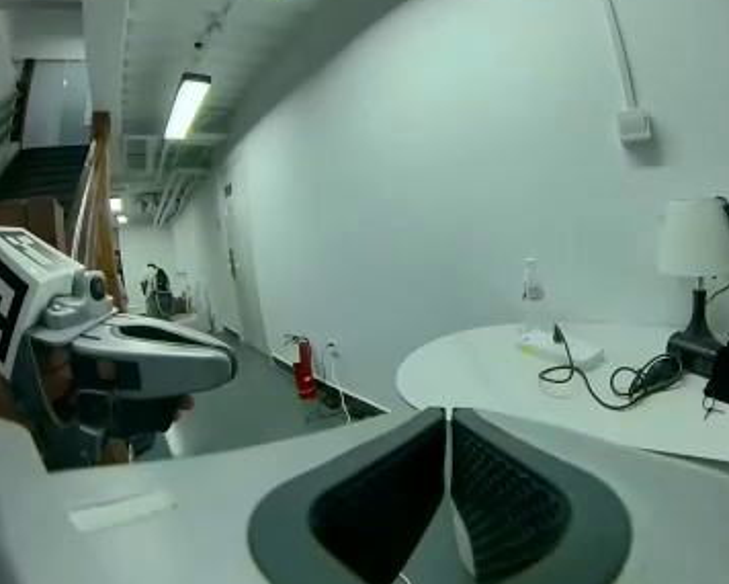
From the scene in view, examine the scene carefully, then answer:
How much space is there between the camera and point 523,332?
856mm

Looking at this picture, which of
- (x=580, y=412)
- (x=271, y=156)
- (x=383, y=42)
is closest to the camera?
(x=580, y=412)

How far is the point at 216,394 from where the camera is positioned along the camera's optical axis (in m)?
2.70

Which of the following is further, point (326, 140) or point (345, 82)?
point (326, 140)

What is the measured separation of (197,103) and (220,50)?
1.413ft

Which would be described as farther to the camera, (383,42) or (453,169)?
(383,42)

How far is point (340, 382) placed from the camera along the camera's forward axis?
2168 mm

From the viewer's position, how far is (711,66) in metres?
0.33

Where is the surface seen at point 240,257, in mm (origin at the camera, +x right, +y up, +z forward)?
(-1357, 358, 3426)

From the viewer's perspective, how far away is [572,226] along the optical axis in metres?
0.78

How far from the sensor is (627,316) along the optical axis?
2.276ft

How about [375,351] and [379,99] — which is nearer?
[379,99]

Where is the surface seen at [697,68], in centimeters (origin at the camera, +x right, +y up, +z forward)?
(80.8, 57.6, 36.4)

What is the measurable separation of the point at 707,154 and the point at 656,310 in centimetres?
46.4

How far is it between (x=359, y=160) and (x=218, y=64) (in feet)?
5.85

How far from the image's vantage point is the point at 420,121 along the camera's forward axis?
1.15 m

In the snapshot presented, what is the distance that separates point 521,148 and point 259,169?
2.33m

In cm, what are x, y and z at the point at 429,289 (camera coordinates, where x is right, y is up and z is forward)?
(27.4, 0.7, 131.9)

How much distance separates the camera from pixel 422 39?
3.429 feet

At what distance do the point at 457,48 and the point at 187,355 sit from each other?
1287mm

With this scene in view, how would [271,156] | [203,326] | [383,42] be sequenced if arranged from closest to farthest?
[383,42], [271,156], [203,326]

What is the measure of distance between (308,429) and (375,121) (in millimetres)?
1822

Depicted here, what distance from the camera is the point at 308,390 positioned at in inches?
93.31
